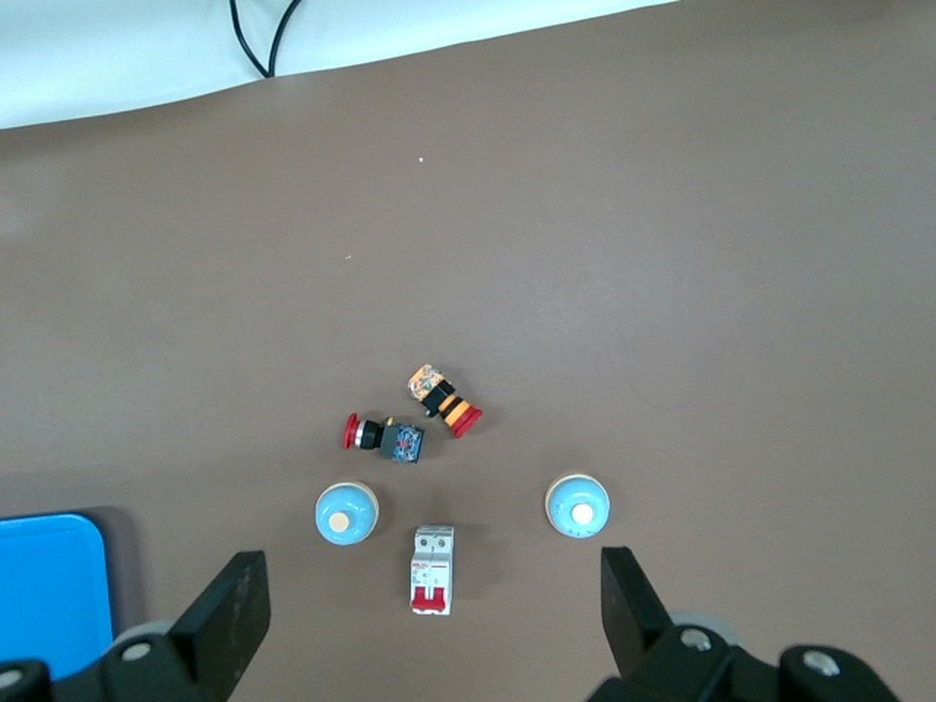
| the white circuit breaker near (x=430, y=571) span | 8.0 cm |
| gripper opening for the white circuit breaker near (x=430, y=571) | 3.8 cm |
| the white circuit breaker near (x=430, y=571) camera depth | 52.5 cm |
